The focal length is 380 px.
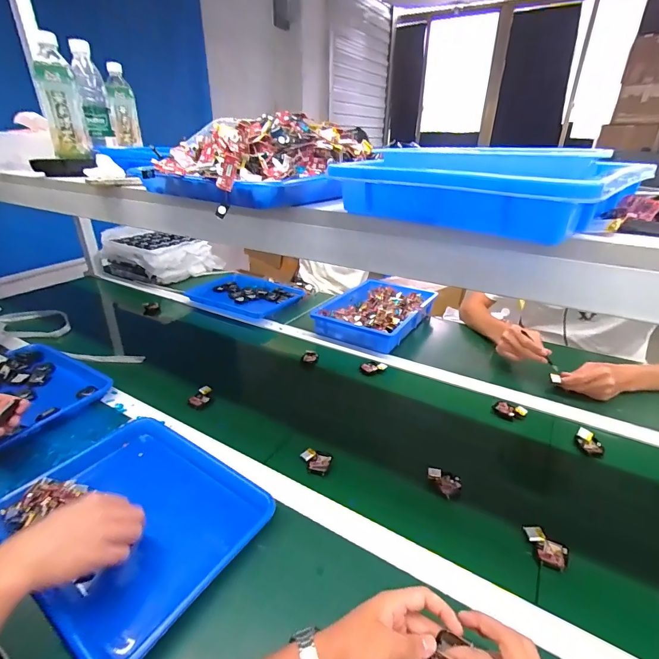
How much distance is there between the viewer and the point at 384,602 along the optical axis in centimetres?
37.7

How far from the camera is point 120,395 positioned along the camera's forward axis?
76.0 cm

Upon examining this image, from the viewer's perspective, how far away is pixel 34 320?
3.430 feet

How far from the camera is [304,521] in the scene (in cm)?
52.1

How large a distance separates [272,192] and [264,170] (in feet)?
0.114

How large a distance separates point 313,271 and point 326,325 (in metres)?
0.544

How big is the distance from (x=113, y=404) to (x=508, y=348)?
32.92 inches

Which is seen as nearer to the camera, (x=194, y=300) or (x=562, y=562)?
(x=562, y=562)

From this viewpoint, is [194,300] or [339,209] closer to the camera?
[339,209]

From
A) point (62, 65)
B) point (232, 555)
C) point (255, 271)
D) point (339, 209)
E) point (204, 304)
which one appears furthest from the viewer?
point (255, 271)

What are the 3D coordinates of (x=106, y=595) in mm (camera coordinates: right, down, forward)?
(-281, 335, 477)

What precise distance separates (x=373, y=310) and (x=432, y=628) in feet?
2.395

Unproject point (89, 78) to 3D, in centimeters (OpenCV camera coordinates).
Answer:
(-44.5, -46.5, 70.2)

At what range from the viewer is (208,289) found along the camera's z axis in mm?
1216

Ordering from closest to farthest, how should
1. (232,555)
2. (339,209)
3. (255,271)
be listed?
(339,209), (232,555), (255,271)

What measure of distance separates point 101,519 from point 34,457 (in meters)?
0.335

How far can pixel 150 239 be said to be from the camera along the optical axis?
1.389m

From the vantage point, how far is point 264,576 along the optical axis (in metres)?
0.484

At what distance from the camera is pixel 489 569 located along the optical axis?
50.6 centimetres

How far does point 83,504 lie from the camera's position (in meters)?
0.413

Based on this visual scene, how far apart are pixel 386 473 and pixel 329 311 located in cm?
51.5

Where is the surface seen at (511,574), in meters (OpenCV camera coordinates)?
(0.237, 0.320, 0.493)

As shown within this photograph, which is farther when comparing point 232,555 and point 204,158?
point 232,555
